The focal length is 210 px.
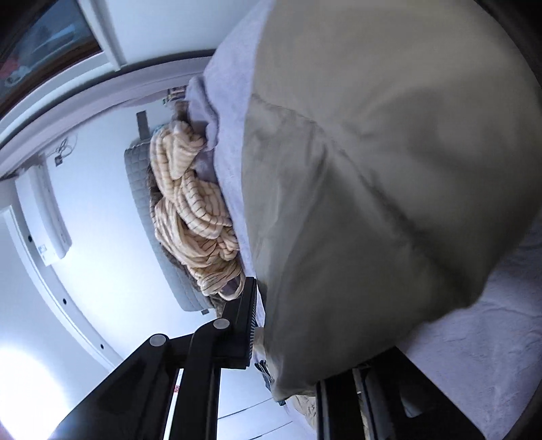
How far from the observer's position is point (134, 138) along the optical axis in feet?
4.462

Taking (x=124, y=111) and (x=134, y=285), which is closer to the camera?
(x=124, y=111)

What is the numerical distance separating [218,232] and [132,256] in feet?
5.230

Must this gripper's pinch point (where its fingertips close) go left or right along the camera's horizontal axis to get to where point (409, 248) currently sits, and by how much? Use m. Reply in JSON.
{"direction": "right", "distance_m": 0.053}

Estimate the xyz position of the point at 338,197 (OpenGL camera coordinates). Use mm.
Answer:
(32, 15, -87)

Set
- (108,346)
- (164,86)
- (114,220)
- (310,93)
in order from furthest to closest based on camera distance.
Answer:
(108,346)
(114,220)
(164,86)
(310,93)

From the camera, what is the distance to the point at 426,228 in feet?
0.197

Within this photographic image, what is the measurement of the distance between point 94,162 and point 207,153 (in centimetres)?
161.3

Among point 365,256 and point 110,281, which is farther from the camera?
point 110,281

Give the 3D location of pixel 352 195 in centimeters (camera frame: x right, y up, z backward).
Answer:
(3.7, 1.6, -8.2)

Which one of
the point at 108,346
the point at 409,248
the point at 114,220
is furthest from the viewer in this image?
the point at 108,346

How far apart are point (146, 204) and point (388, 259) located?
1.720 metres

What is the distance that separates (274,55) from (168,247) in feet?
2.113

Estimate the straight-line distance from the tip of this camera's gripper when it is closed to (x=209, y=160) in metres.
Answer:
0.438

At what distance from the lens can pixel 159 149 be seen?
18.44 inches

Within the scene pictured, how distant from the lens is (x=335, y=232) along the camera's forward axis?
0.085 m

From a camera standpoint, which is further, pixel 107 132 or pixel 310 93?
pixel 107 132

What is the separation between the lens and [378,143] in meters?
0.073

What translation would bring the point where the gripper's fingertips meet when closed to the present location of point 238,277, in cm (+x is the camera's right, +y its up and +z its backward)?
(-9.5, -12.2, -57.5)

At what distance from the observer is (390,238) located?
0.070 m

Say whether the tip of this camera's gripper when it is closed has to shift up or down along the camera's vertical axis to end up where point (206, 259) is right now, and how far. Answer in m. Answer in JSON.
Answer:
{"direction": "down", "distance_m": 0.047}

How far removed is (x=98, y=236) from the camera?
1496 millimetres

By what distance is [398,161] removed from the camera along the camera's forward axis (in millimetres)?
66

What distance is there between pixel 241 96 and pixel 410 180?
0.736 ft

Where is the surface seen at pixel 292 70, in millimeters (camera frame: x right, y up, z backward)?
(16, 98, -98)

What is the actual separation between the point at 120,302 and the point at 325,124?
96.66 inches

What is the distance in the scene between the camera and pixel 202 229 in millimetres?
526
